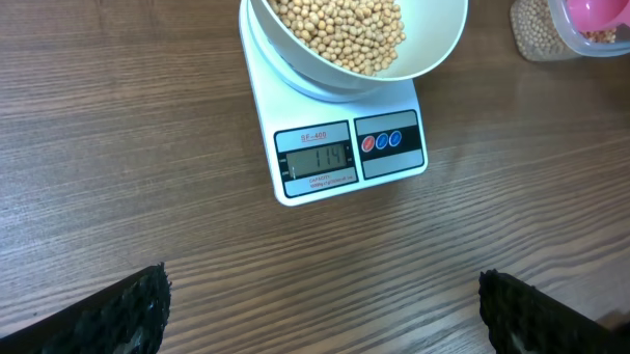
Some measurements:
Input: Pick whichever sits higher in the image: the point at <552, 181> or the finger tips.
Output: In the image, the point at <552, 181> appears higher than the finger tips.
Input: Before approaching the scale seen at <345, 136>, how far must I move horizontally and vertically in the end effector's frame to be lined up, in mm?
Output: In the gripper's frame, pointing the fingers straight at the scale seen at <345, 136> calls for a shift of 10 mm right and 32 mm down.
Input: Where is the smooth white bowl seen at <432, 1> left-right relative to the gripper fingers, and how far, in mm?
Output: For the smooth white bowl seen at <432, 1>: 82 mm right.
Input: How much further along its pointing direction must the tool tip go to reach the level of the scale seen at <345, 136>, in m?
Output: 0.205 m or so.
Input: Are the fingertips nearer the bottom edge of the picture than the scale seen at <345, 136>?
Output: Yes.
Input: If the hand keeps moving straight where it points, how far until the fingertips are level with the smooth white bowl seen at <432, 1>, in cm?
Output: About 23.9 cm along the axis.
